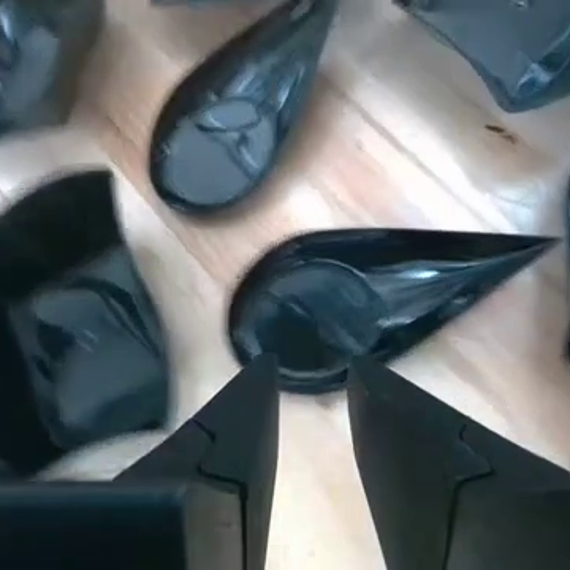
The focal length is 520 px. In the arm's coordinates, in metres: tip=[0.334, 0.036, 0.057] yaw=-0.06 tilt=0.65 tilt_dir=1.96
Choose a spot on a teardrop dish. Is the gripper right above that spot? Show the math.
Teardrop dish: at (368, 293)
Spot straight below the gripper: (354, 383)
Gap right in the image ≈ 0.005 m
Gap up in the image ≈ 0.027 m
Image right, in the arm's axes = (cos(yaw), sin(yaw)) = (cos(-0.06), sin(-0.06)) = (0.998, -0.060)
Image up, in the arm's axes = (-sin(yaw), cos(yaw)) = (0.060, 0.998)
Move = gap right × image right + gap up × image up = 0.005 × (0.998, -0.060) + 0.027 × (0.060, 0.998) = (0.007, 0.027) m
New position = tip + move = (0.334, 0.036) + (0.007, 0.027) = (0.341, 0.063) m
Length of the move = √(0.007² + 0.027²) = 0.028 m
Lined up (within 0.02 m)? 0.028 ≥ 0.02, so no
